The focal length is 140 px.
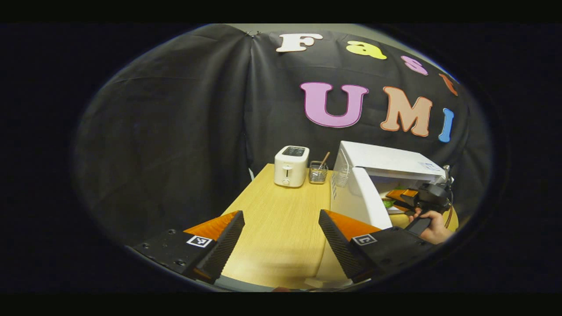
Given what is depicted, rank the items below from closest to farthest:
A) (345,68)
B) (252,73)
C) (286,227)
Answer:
(286,227) → (345,68) → (252,73)

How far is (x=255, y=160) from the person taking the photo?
825 millimetres

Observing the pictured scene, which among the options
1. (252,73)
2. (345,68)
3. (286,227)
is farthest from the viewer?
(252,73)

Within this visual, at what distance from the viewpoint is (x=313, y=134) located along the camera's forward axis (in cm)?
68.9

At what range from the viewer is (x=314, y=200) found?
0.510 meters

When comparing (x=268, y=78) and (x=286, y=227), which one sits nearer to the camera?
(x=286, y=227)

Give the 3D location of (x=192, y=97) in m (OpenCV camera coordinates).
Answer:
(-0.345, -0.275, 0.407)

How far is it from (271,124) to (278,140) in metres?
0.103

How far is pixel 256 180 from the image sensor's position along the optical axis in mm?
647

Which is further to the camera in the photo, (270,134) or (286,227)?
(270,134)

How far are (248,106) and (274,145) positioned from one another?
0.292 m

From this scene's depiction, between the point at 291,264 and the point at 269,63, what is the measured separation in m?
0.985

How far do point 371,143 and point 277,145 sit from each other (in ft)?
1.635

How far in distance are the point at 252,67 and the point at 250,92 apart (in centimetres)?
19.3

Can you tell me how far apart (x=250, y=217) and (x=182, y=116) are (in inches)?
18.54

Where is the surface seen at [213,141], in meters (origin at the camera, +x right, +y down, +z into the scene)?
(-0.307, -0.098, 0.574)

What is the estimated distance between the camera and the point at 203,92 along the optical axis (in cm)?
44.5

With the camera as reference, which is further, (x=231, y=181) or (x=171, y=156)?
(x=231, y=181)

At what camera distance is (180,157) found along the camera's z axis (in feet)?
1.401

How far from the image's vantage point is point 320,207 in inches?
18.40

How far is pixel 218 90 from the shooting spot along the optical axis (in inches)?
20.35

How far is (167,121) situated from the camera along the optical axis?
1.133 ft

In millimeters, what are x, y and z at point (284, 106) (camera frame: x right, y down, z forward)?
(16, -318, 681)
